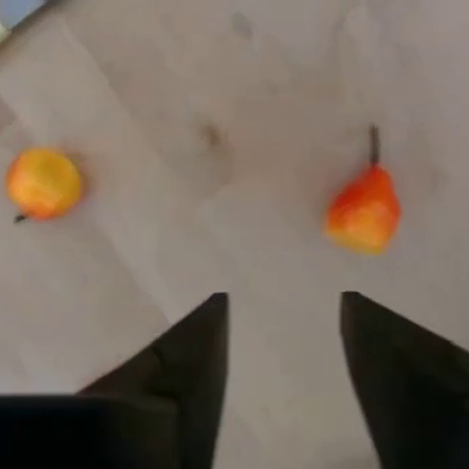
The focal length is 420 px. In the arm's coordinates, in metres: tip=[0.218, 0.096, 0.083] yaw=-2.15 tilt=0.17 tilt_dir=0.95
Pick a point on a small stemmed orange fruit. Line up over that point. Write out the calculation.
Small stemmed orange fruit: pixel (46, 184)
Going straight down, the gripper lands at: (299, 207)
Error right in the picture: about -0.107 m
Error up in the picture: about 0.014 m
Picture right, in the arm's axes = (cos(yaw), sin(yaw)) = (cos(-2.15), sin(-2.15)) = (-0.547, -0.837)
Picture up, in the arm's axes = (-sin(yaw), cos(yaw)) = (0.837, -0.547)
Move = error right * picture right + error up * picture up = -0.107 * (-0.547, -0.837) + 0.014 * (0.837, -0.547) = (0.070, 0.082) m
New position = tip + move = (0.218, 0.096) + (0.070, 0.082) = (0.288, 0.178) m
Distance to move = sqrt(0.070^2 + 0.082^2) = 0.108 m
Lined up before the move (within 0.02 m)? 0.108 >= 0.02, so no
